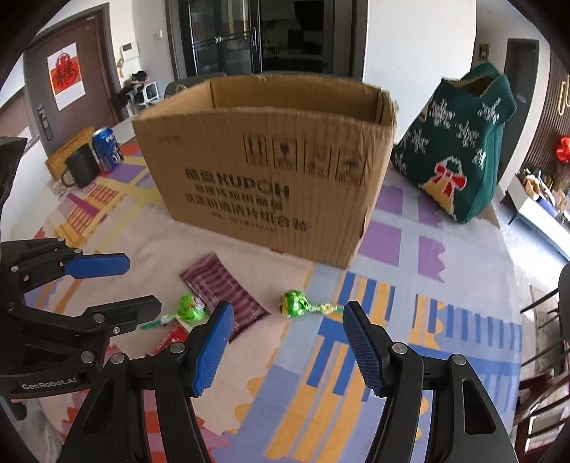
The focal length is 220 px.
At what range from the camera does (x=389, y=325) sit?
0.586 feet

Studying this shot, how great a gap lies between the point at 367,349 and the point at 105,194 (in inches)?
19.66

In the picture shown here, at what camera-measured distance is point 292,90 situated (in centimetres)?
21.3

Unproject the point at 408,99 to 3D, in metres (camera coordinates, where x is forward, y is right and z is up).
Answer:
(0.890, 0.672, 0.815)

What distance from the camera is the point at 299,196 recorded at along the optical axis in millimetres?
157

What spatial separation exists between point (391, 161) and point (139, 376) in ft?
1.355

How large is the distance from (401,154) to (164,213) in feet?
1.204

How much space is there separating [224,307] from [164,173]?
0.165 meters

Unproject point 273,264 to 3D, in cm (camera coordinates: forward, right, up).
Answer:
(22.3, -1.5, -1.9)

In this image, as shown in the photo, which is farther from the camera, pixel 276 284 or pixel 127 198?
pixel 127 198

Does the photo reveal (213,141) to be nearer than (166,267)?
Yes

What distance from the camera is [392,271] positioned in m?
0.214

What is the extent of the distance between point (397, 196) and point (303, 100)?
0.187 meters

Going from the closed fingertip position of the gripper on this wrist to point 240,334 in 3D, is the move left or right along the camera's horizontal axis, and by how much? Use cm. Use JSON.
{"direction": "left", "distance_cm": 4.2}

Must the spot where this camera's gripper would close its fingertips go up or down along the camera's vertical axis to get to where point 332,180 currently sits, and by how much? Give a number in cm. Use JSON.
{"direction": "up", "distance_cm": 7.9}

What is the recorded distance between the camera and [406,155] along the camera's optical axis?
0.914 feet

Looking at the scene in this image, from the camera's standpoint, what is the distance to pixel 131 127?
0.620 m

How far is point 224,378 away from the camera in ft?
0.501

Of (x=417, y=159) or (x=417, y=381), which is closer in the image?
(x=417, y=381)

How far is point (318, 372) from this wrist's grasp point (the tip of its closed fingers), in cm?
7.7

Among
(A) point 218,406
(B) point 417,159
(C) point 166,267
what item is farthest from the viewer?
(B) point 417,159

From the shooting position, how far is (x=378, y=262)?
221 mm

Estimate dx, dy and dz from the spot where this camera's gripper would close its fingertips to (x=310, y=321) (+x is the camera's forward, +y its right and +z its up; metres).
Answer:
(0.057, 0.018, -0.030)

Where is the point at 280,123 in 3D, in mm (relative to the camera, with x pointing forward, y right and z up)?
(115, -4, 72)

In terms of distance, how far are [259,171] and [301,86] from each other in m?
0.146

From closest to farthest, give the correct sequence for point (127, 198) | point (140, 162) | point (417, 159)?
1. point (417, 159)
2. point (127, 198)
3. point (140, 162)

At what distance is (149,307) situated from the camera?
115 mm
